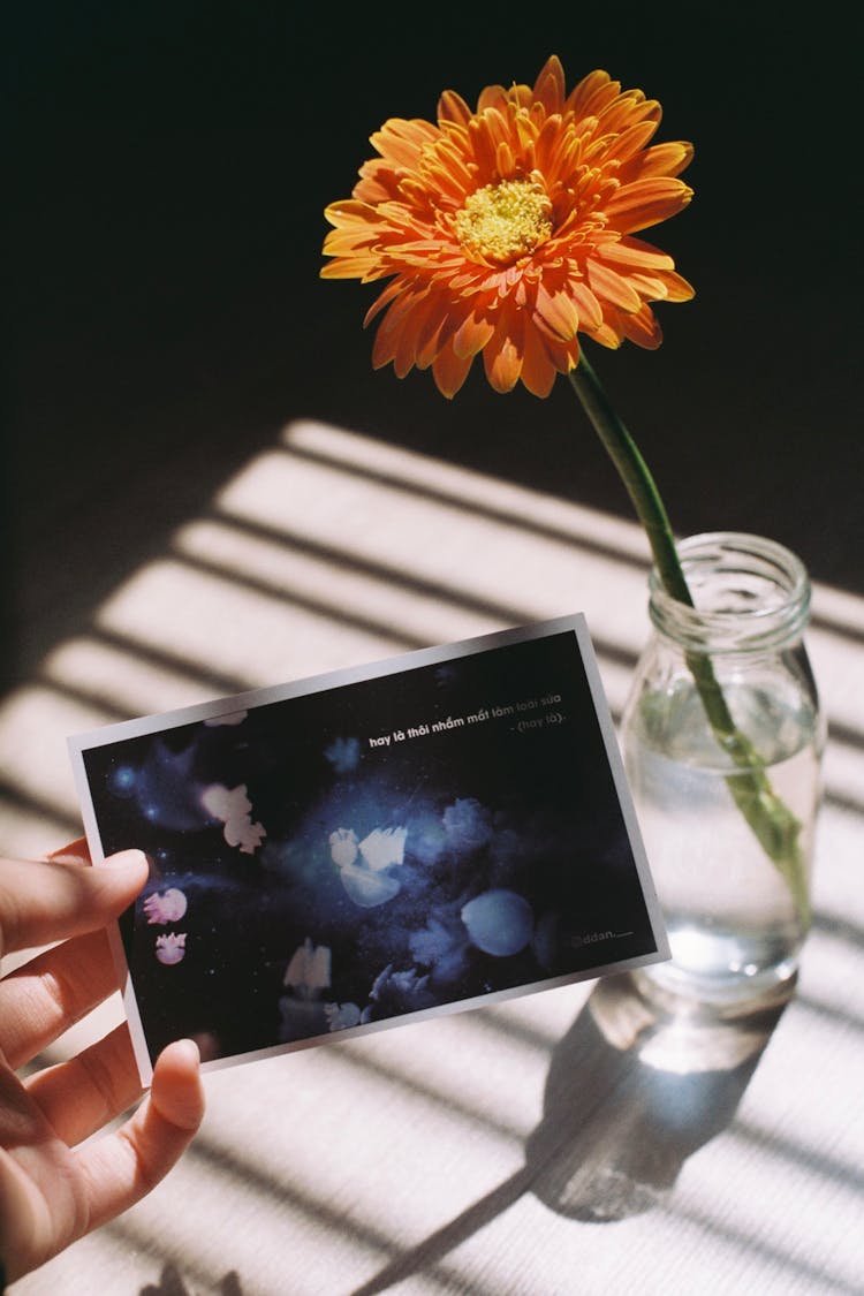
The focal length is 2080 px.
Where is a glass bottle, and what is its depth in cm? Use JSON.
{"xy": [711, 773], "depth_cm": 59.4}
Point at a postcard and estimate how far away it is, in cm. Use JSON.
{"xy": [371, 848], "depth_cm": 59.3}
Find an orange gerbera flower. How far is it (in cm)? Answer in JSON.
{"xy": [513, 229], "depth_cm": 53.0}
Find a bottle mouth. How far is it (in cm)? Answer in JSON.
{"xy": [733, 593], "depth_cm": 62.1}
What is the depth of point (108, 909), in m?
0.585
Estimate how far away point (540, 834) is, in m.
0.591
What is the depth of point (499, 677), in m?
0.587
